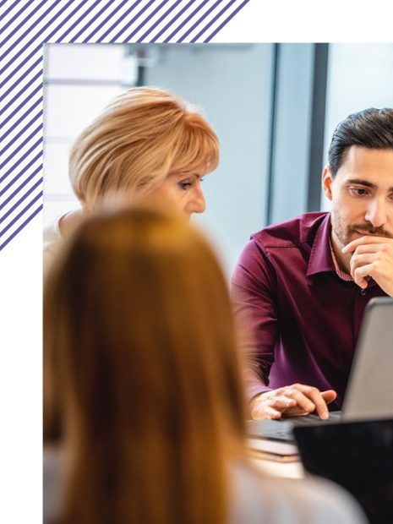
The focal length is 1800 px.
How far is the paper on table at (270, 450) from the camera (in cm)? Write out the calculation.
Endpoints: (248, 447), (298, 455)
Physical size ≈ 6.1 cm
Size in the image = √((298 − 248)² + (455 − 447)²) = 51 px
Depth = focal length × physical size ÷ size in the image = 1800 × 6.1 ÷ 51 = 215.3 cm
